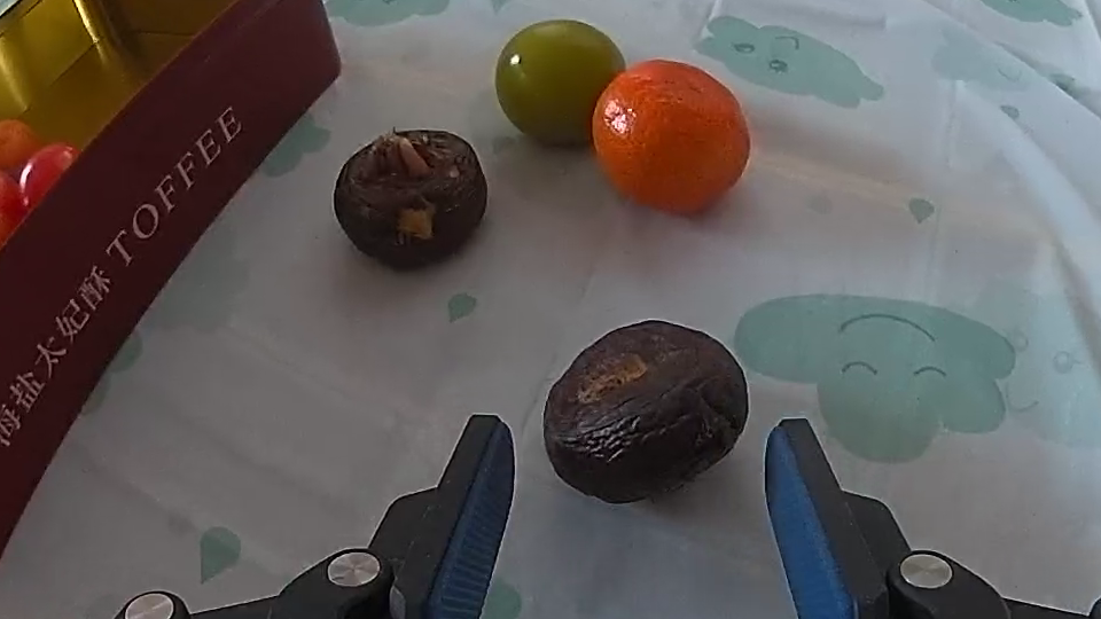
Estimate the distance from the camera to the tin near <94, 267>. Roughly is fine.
147 mm

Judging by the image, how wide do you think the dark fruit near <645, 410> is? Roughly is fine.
39 mm

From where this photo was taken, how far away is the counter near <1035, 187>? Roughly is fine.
193 mm

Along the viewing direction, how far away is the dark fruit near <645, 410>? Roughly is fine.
120 mm

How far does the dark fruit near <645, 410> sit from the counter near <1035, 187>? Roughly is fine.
149 mm

